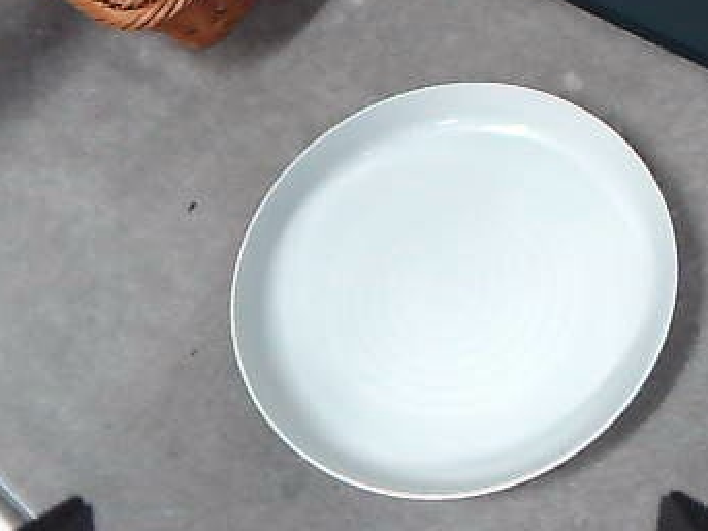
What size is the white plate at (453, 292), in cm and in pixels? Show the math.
True size ≈ 18.5 cm
Edges: (294, 449), (612, 131)
Apparent size = sqrt((612 - 294)^2 + (449 - 131)^2) = 450 px
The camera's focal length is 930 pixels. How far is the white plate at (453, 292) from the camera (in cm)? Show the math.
Distance = focal length * true size / apparent size = 930 * 18.5 / 450 = 38.2 cm
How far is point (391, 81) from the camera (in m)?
0.449
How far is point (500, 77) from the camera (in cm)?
43.2
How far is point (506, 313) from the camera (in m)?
0.382
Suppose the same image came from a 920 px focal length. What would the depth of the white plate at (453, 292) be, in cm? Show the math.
Distance = focal length * true size / apparent size = 920 * 18.5 / 450 = 37.8 cm
